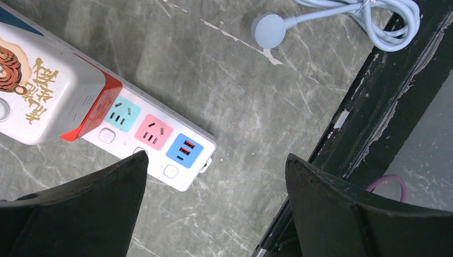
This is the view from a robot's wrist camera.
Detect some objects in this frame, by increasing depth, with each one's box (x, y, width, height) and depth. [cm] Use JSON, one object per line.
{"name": "white coiled charging cable", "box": [252, 0, 168, 51], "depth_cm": 24.9}
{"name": "white power strip", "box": [0, 2, 216, 189], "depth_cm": 27.6}
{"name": "purple cable", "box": [365, 175, 43, 27], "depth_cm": 35.7}

